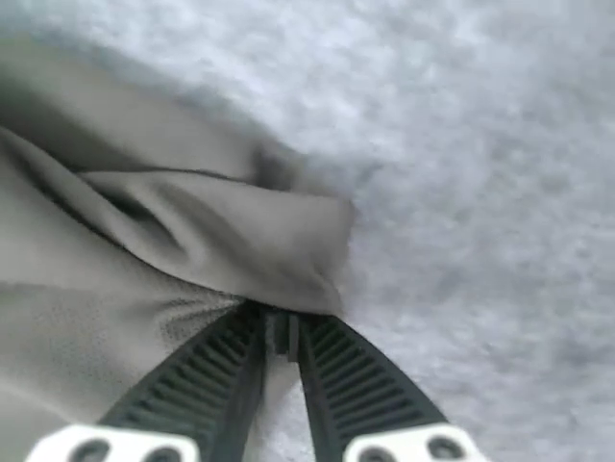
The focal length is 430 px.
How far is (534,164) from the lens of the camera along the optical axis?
0.382ft

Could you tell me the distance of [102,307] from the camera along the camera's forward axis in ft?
0.44

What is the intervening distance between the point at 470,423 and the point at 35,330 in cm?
14.5

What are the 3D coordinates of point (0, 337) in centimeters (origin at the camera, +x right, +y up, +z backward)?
(-9.9, -3.3, -13.5)

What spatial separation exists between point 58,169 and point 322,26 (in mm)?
76

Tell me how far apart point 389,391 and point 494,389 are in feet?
0.23

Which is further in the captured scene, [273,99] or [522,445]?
[522,445]

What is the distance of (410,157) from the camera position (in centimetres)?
11.5

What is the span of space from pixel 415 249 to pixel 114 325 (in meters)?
0.10

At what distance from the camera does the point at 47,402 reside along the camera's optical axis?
141mm

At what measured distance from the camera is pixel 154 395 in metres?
0.09

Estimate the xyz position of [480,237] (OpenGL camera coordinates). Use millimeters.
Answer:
(47, -2, -124)

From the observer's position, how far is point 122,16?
0.337ft

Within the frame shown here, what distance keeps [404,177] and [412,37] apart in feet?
0.11

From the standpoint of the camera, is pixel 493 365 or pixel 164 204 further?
pixel 493 365

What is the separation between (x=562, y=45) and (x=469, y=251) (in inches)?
2.24

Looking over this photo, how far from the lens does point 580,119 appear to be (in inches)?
4.43

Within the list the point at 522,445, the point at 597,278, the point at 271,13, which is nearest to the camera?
the point at 271,13

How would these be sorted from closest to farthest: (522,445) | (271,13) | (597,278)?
(271,13) → (597,278) → (522,445)

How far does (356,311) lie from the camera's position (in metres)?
0.13

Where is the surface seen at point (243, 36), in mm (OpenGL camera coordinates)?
(-18, 47, -104)

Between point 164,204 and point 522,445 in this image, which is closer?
point 164,204

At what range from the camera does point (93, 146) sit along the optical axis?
0.11 m
